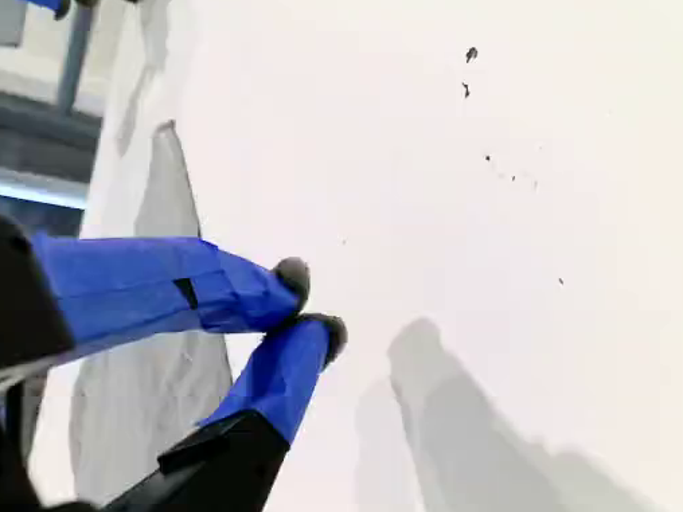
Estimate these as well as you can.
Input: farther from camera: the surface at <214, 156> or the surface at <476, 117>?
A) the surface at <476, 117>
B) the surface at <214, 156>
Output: B
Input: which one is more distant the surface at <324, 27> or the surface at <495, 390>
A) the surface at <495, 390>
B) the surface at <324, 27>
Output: B
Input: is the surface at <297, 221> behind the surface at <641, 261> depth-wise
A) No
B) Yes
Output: B
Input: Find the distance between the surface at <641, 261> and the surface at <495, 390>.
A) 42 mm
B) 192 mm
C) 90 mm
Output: A
